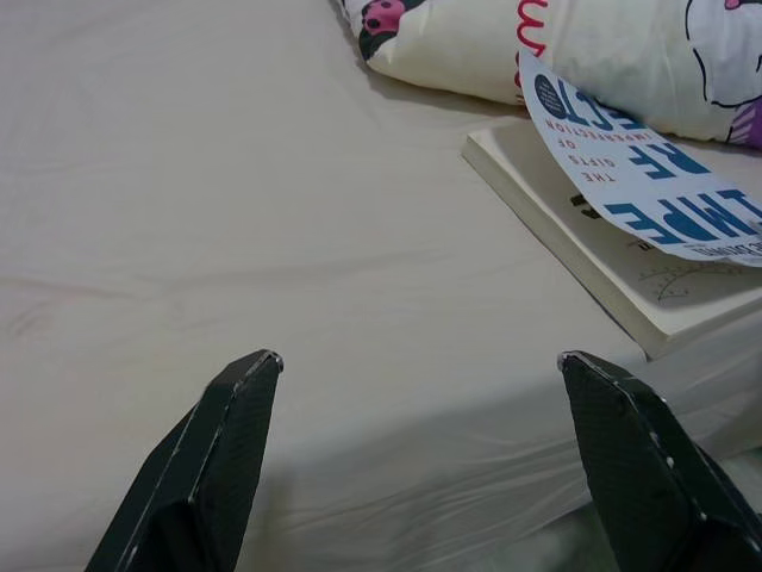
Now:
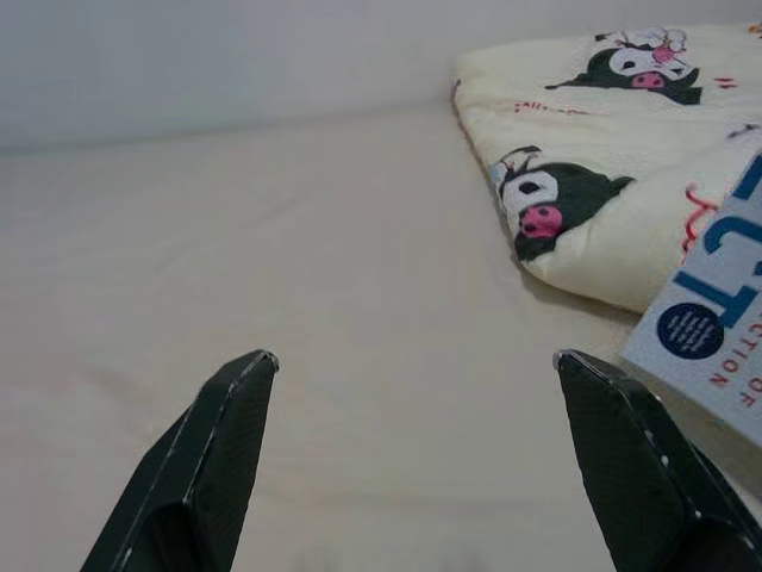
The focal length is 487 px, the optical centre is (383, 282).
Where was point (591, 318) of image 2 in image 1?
[438, 107]
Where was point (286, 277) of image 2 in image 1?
[99, 96]
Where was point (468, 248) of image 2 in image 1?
[311, 57]
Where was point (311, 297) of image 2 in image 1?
[133, 112]
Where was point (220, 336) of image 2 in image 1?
[17, 157]
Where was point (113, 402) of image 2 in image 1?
out of view
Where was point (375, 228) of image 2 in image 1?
[206, 45]
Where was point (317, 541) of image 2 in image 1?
[160, 323]
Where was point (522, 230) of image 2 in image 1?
[365, 27]
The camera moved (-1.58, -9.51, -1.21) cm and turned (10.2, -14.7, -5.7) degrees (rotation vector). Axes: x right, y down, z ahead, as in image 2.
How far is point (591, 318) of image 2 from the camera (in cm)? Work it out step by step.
Match in image 1: (438, 107)
Lens distortion: small
With the camera's turn undone = (438, 107) rotated by (-10.2, 14.7, 5.7) degrees = (579, 205)
Parallax in y = 205 - 318 = -113 px
Pixels from centre = 205 - 282 = -77 px
Depth = (focal length * move down - pixels from centre * move ahead) / parallax = (487 * (-9.51) - (-77) * (-1.21)) / (-113) = (-4631.37 - 93.17) / (-113) = -4724.54 / (-113) = 41.8 cm
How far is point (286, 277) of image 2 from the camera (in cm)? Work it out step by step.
Match in image 1: (99, 96)
Lens distortion: small
With the camera's turn undone = (99, 96) rotated by (-10.2, 14.7, 5.7) degrees = (269, 186)
Parallax in y = 186 - 277 = -91 px
Pixels from centre = 186 - 282 = -96 px
Depth = (focal length * move down - pixels from centre * move ahead) / parallax = (487 * (-9.51) - (-96) * (-1.21)) / (-91) = (-4631.37 - 116.16) / (-91) = -4747.53 / (-91) = 52.2 cm
